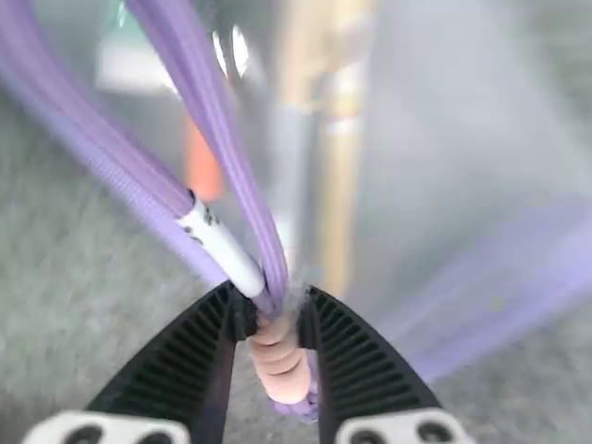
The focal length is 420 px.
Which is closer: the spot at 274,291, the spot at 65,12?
The spot at 274,291 is nearer the lens.
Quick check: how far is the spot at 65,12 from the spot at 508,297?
About 0.206 m.
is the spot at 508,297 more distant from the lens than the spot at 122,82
yes
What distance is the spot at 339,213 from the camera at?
About 0.171 m from the camera.
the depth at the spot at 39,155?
0.161 m from the camera.
